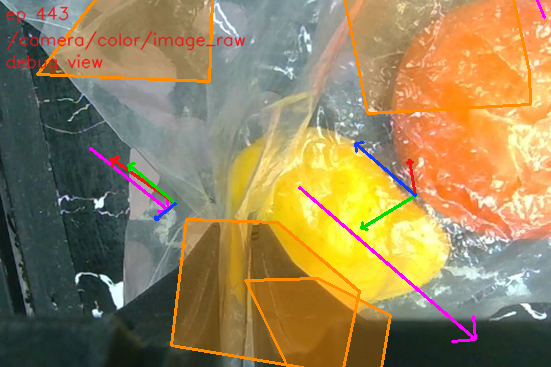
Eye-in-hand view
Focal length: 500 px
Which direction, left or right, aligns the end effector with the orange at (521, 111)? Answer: right
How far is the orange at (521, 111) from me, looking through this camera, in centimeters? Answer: 15.4 centimetres
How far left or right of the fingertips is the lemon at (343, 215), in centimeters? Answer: right: 3.6 centimetres
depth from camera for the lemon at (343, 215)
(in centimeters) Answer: 17.1 centimetres
